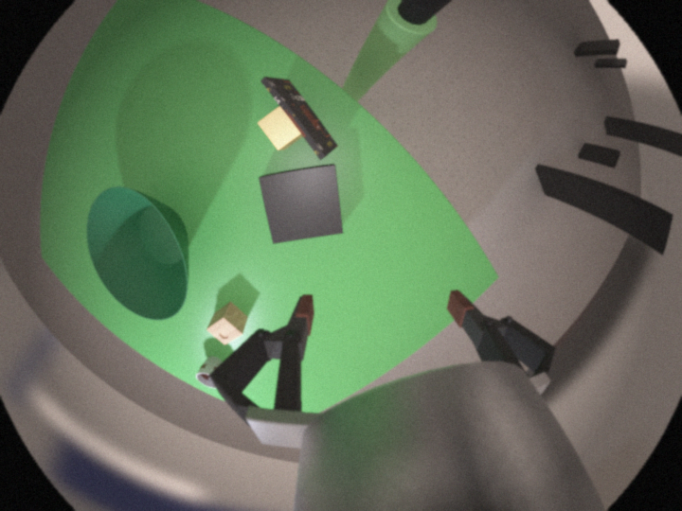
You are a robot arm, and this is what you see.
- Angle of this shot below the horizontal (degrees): 63 deg
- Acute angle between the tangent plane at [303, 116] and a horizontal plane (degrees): 68 deg
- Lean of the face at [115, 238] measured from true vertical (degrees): 28 deg
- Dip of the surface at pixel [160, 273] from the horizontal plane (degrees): 61 deg
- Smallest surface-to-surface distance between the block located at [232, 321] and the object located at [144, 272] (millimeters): 91mm
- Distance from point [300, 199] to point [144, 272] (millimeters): 347mm
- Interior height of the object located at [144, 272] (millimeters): 105mm
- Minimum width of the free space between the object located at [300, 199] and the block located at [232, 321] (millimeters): 176mm
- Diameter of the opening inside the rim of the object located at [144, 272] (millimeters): 230mm
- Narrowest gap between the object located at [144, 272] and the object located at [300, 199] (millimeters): 131mm
